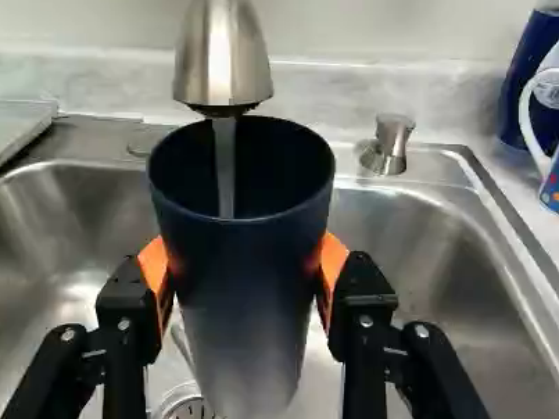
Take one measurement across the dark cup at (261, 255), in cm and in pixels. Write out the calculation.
Physical size ≈ 14.5 cm
Edge pixels: (236, 150), (295, 391)
Apparent size = √((295 − 236)² + (391 − 150)²) = 248 px
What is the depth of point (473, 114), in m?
0.429
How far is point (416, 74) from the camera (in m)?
0.414
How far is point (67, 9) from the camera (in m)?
0.444
